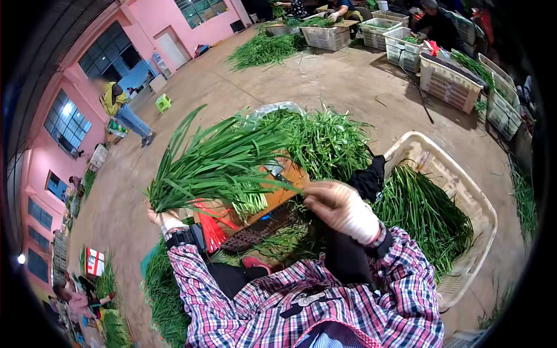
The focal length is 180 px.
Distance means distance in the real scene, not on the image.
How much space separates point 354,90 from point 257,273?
156.7 centimetres

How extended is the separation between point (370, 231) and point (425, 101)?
154.7 cm

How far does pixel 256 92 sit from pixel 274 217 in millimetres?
1521

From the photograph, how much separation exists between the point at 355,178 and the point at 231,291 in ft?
2.050

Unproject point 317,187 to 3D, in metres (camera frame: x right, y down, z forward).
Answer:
(0.077, 0.042, 0.311)

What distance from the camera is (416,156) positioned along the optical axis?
2.192ft

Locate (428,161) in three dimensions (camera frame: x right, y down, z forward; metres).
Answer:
(0.733, -0.013, 0.610)

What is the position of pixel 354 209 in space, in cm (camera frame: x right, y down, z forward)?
(13.8, 7.9, 27.5)

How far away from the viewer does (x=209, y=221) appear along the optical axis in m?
0.775

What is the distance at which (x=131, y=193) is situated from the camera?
1731 mm

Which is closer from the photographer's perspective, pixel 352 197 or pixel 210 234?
pixel 352 197

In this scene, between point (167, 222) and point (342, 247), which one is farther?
point (342, 247)

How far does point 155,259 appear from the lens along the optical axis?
87.9 centimetres

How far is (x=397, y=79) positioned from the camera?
1294 mm

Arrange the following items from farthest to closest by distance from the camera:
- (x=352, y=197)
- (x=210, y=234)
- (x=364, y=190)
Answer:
(x=210, y=234) > (x=364, y=190) > (x=352, y=197)

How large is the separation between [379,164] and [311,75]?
1.472 m

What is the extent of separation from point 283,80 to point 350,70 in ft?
2.519

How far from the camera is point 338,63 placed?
1740 millimetres

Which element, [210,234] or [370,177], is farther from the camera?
[210,234]

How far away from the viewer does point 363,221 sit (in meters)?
0.270

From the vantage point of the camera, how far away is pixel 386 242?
25.5 centimetres

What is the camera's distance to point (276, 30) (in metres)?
2.496

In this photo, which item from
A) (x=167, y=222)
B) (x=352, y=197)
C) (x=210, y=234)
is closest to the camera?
(x=352, y=197)
